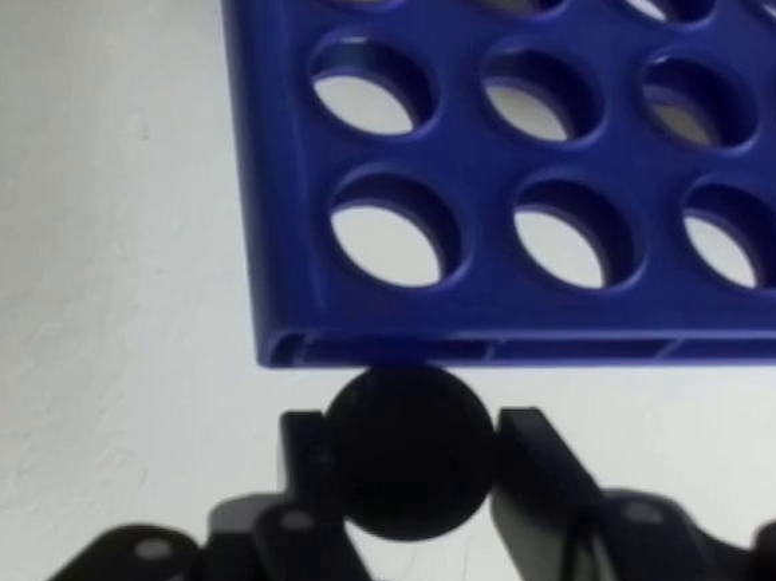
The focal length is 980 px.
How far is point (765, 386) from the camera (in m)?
0.572
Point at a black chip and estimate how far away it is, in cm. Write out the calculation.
Position in the image: (409, 478)
Endpoints: (404, 366), (418, 540)
Apparent size = √((418 - 404)² + (540 - 366)²) = 175 px
Actual size ≈ 2.9 cm
Distance = focal length · actual size / apparent size = 980 · 2.9 / 175 = 16.2 cm
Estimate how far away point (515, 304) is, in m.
0.171
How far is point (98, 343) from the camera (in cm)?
31.2
